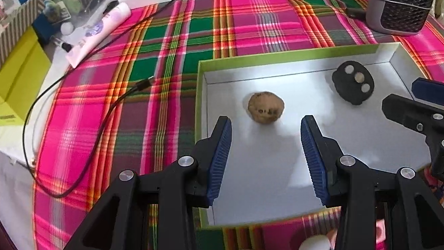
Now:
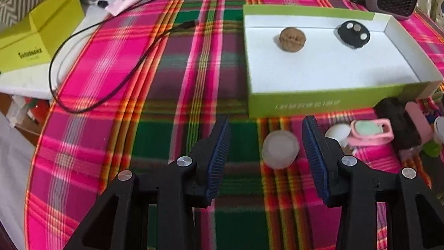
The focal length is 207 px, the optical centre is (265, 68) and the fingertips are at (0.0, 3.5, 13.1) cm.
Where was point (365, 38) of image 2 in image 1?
[368, 90]
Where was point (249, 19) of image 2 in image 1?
[210, 77]
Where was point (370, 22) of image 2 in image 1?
[373, 56]
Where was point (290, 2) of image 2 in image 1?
[269, 30]
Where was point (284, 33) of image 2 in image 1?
[253, 104]
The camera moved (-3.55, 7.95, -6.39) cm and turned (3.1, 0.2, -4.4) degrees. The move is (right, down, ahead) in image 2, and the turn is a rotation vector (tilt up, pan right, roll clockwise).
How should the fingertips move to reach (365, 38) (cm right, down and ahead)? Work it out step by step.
Same point in image 1: (368, 90)
Lens distortion: too large to triangulate
Depth by eye ≈ 25.7 cm
Right of the camera ≈ 13.7 cm
Down from the camera ≈ -4.1 cm
Offset = (right, down, depth) − fingertips = (13.7, -4.1, 25.7) − (0.0, 3.5, 13.1) = (13.7, -7.6, 12.6) cm
If I closed now, would that point be between the fingertips? no
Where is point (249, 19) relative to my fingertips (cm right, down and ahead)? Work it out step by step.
Same point in image 1: (210, 77)
Lens distortion: small
Without the rotation = (210, 77) rotated by (-3.1, -0.2, 4.4) degrees = (208, 84)
Shift in y = 84 − 19 = 65 px
Pixels from centre = 84 − 68 = 16 px
Depth = (focal length × move down − pixels from centre × move ahead) ÷ shift = (207 × 7.95 − 16 × (-6.39)) ÷ 65 = (1645.65 − (-102.24)) ÷ 65 = 1747.89 ÷ 65 = 26.9 cm
Right of the camera = (x − centre x) × depth ÷ focal length = (249 − 265) × 26.9 ÷ 207 = -2.1 cm
Down from the camera = (y − centre y) × depth ÷ focal length = (19 − 68) × 26.9 ÷ 207 = -6.4 cm
Offset = (right, down, depth) − fingertips = (-2.1, -6.4, 26.9) − (0.0, 3.5, 13.1) = (-2.1, -9.9, 13.8) cm
If I closed now, would that point be between the fingertips? no
